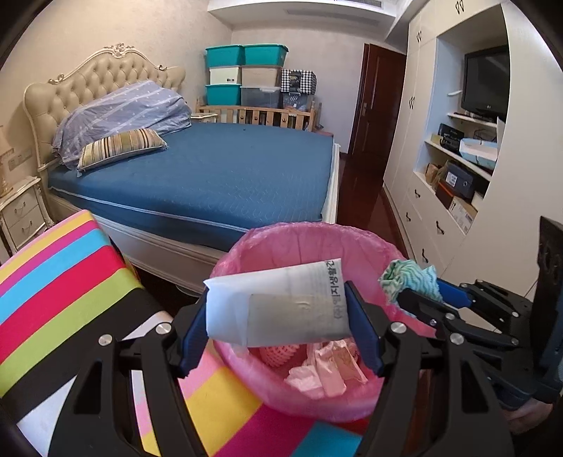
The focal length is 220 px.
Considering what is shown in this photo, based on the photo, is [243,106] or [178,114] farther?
[243,106]

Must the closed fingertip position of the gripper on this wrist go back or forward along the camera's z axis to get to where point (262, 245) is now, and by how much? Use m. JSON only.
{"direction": "forward", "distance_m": 0.123}

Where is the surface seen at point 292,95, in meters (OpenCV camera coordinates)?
(0.145, -1.768, 2.439)

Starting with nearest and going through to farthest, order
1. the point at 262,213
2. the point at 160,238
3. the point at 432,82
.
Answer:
the point at 262,213, the point at 160,238, the point at 432,82

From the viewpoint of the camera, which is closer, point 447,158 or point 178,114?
point 447,158

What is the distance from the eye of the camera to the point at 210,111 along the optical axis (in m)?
2.780

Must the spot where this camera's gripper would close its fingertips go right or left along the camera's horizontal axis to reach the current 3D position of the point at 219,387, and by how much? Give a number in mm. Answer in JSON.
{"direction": "left", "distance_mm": 47}

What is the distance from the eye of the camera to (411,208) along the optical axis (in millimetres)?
1457

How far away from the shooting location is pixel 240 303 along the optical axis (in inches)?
3.55

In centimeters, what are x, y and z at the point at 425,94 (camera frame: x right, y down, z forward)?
(117.0, -109.7, 119.3)

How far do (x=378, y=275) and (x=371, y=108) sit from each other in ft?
11.110

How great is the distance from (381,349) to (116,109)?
1.823 meters

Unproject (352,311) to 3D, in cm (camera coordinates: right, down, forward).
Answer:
(3.3, 3.8, 9.2)

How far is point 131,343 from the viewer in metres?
0.064

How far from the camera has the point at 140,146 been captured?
36.55 inches

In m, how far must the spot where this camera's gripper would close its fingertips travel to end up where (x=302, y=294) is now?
0.035

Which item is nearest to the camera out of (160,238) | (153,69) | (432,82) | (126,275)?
(126,275)

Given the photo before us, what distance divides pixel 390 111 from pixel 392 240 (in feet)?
7.487

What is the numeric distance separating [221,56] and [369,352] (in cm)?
346.7

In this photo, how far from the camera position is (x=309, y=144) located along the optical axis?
135.9 centimetres

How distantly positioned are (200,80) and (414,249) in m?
3.382

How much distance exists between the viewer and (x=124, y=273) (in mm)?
201

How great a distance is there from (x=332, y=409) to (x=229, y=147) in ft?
3.938

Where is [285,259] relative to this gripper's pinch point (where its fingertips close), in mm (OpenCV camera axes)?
(7, 5, 162)

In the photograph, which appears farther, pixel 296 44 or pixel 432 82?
pixel 296 44

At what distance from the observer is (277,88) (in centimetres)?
240.7

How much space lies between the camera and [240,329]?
3.50 inches
